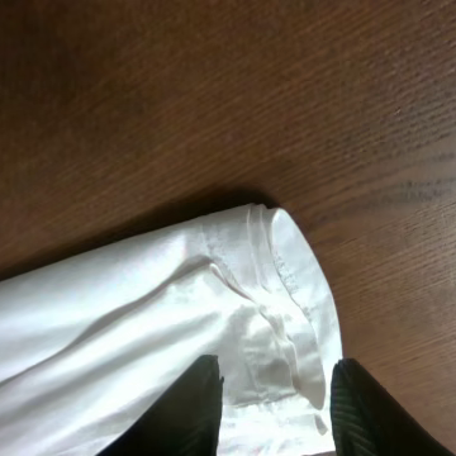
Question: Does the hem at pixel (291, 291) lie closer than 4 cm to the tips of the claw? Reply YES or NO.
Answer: NO

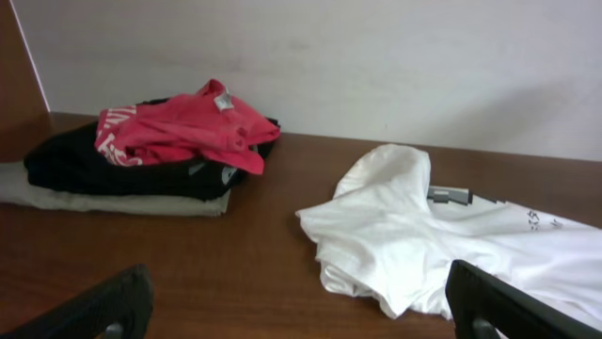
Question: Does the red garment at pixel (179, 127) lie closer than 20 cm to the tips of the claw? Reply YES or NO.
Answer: NO

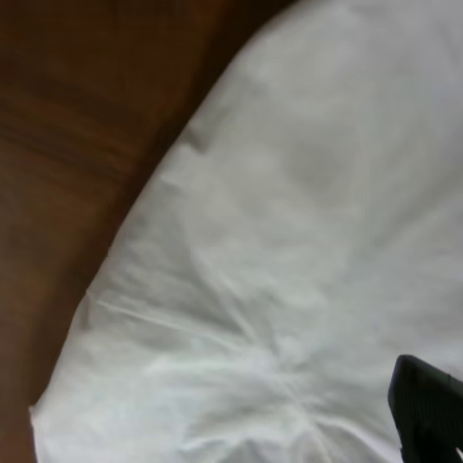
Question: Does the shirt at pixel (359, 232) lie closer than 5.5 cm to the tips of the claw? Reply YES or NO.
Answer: NO

